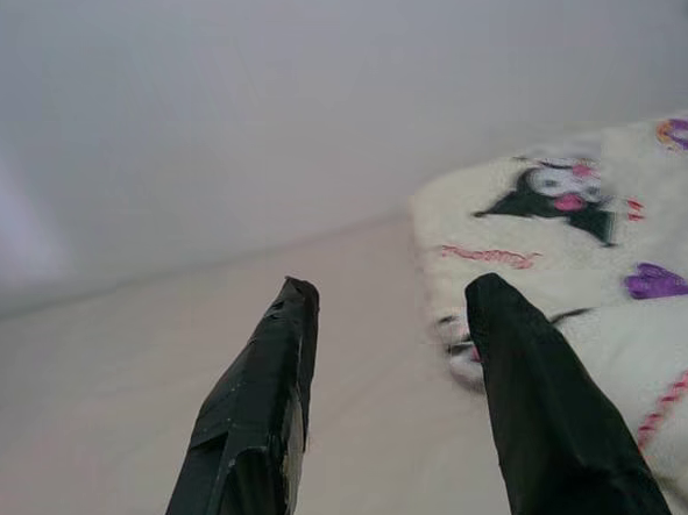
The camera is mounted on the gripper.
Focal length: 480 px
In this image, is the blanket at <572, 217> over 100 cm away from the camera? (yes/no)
No.
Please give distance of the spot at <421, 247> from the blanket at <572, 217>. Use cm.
My estimate is 23.0 cm.
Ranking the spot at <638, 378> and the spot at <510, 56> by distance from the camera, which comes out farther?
The spot at <510, 56> is further.
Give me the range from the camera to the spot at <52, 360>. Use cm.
About 92.0 cm.
